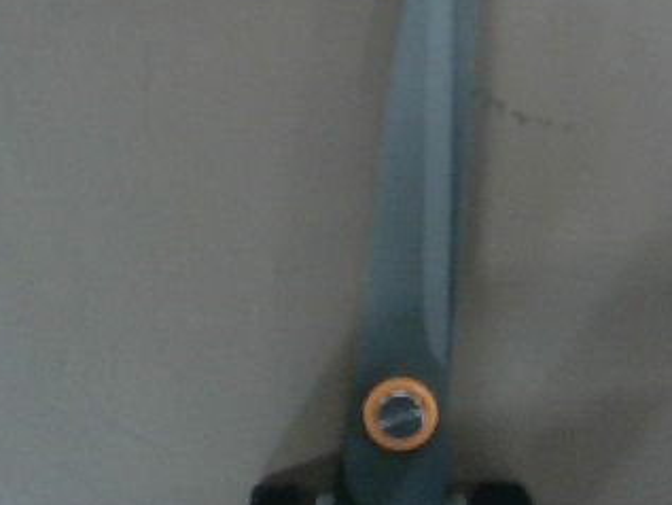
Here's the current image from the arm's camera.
estimated depth of the surface at (469,128) (m) = 0.14
measured depth of the surface at (325,385) (m) = 0.15
the surface at (488,486) z-depth (m) = 0.16
the surface at (308,223) depth estimate (m) = 0.15
the surface at (620,136) depth value (m) = 0.14
